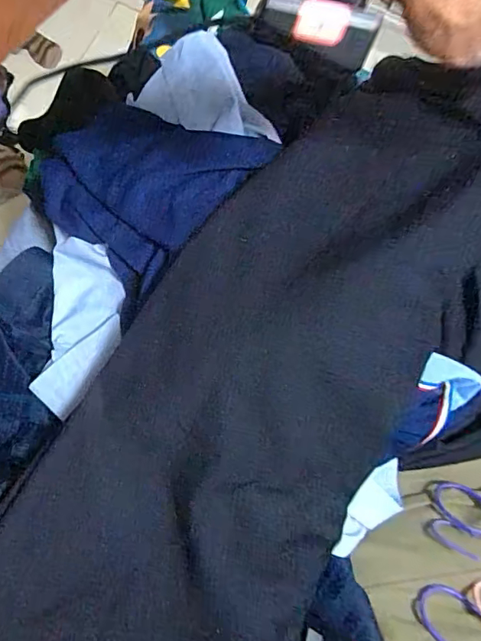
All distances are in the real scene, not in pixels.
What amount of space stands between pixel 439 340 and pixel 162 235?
0.28 meters

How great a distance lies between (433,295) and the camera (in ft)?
1.59

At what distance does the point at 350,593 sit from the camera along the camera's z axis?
18.83 inches

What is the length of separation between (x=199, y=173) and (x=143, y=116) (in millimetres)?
121

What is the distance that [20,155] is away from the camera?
1.14 m

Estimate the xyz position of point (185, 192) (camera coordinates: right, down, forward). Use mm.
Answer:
(-67, -138, 508)

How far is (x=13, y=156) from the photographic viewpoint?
3.685ft

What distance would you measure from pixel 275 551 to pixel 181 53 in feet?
1.77

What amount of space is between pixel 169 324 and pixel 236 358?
0.08m

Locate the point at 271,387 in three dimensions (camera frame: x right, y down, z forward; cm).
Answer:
(2.0, 6.6, 50.4)

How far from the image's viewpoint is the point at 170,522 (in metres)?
0.51

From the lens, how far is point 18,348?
540 mm

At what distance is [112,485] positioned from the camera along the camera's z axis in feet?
1.70

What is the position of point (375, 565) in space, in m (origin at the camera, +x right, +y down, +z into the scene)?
(0.115, 0.231, 0.504)

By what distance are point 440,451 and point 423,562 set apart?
114mm

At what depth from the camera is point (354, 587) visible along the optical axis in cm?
48.1

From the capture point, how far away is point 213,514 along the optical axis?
0.51 meters

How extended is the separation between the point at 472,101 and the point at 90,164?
399mm
